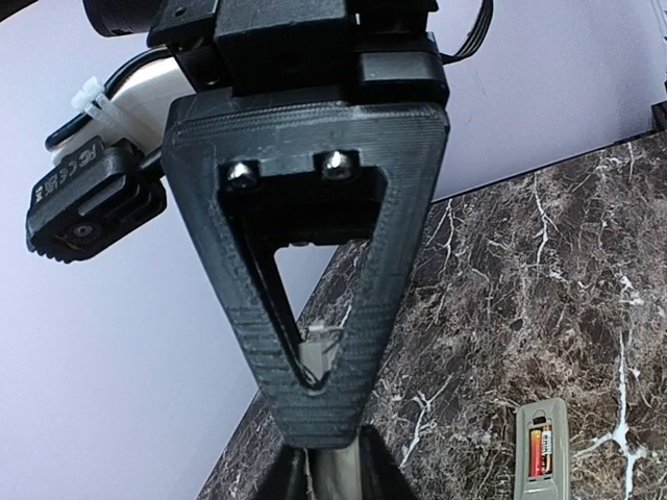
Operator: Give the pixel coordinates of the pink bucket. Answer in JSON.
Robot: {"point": null}
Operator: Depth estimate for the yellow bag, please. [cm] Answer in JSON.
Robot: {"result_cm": null}
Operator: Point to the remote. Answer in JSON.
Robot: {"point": [542, 447]}
